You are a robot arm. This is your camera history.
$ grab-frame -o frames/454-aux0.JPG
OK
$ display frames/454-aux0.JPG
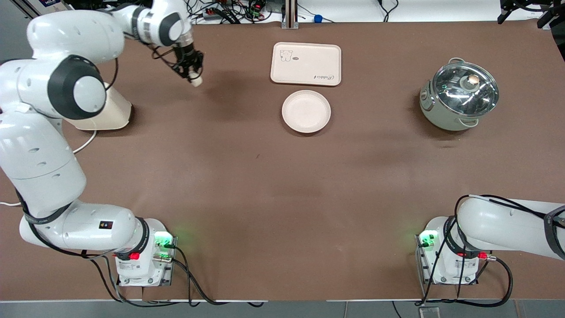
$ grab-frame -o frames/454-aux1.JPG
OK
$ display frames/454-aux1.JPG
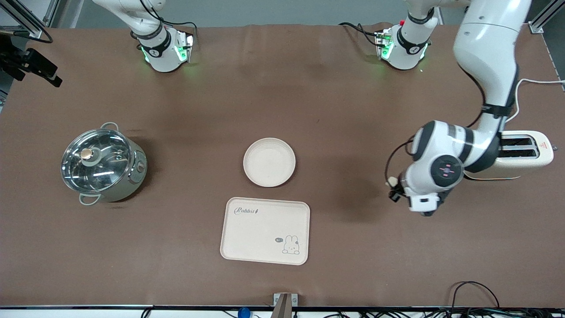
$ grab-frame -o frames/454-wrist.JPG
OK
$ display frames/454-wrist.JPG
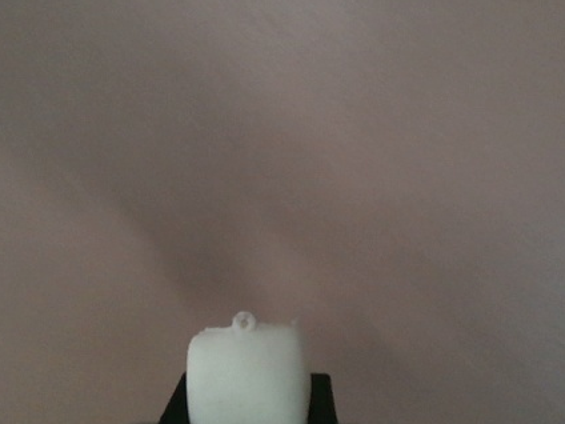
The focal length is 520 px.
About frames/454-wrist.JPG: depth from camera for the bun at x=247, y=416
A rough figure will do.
13 cm

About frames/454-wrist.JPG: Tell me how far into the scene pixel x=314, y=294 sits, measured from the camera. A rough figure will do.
24 cm

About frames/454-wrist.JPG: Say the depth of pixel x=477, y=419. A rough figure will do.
23 cm

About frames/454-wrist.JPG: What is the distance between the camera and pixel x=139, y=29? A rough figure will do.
23 cm

